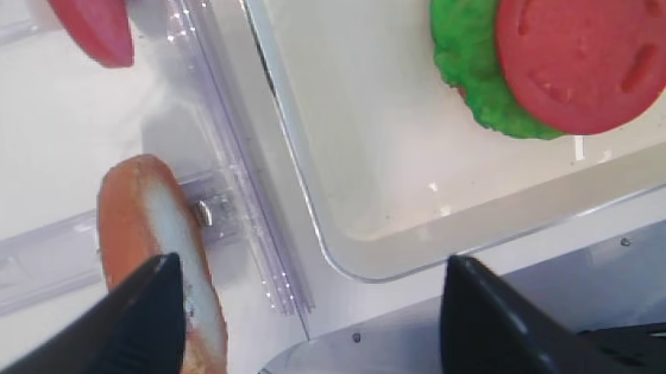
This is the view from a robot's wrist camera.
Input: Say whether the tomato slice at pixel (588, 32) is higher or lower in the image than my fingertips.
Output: The tomato slice at pixel (588, 32) is higher in the image.
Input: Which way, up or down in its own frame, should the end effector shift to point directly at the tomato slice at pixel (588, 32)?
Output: You'd move up.
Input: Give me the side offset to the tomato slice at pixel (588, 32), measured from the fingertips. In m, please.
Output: Just about 0.113 meters to the right.
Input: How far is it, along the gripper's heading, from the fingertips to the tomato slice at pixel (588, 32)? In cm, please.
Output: About 13.5 centimeters along the axis.
